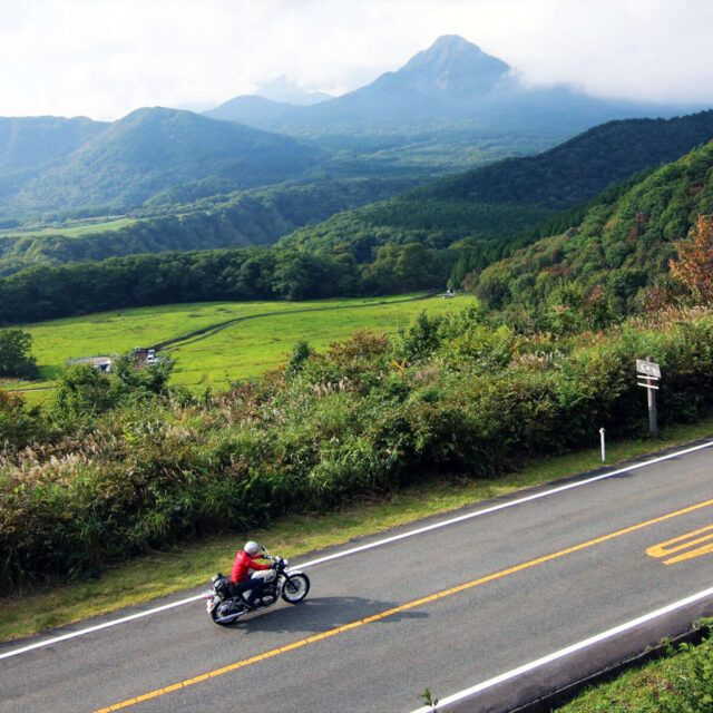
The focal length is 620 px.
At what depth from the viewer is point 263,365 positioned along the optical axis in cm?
7062

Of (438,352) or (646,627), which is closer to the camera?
(646,627)

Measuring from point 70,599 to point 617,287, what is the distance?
76.1 meters

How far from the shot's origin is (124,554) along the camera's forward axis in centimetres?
1205

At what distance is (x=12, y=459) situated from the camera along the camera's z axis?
14758 millimetres

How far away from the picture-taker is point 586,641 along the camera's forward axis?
29.9 feet

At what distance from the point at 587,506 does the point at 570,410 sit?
148 inches

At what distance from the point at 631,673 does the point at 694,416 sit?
38.3 feet

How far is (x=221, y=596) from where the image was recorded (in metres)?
9.80

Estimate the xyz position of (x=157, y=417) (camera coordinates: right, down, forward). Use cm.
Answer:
(-530, 162, 1659)

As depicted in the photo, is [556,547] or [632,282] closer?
[556,547]

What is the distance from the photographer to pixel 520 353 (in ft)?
69.8

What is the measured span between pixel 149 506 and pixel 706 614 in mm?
10121

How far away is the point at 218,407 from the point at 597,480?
36.1 ft

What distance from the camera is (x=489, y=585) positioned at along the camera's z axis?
10.7 m

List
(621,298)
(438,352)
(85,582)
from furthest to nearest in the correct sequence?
1. (621,298)
2. (438,352)
3. (85,582)

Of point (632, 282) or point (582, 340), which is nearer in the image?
point (582, 340)

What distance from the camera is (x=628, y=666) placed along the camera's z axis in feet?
27.9

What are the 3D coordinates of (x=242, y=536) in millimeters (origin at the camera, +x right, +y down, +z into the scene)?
(-2365, 3726, 12891)

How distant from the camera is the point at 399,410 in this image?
15.3 meters

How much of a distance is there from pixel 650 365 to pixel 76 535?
14188 mm

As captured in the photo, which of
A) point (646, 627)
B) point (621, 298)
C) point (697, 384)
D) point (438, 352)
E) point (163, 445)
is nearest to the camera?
point (646, 627)

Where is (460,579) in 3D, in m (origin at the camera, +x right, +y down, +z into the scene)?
(1.82, 3.90, 10.86)
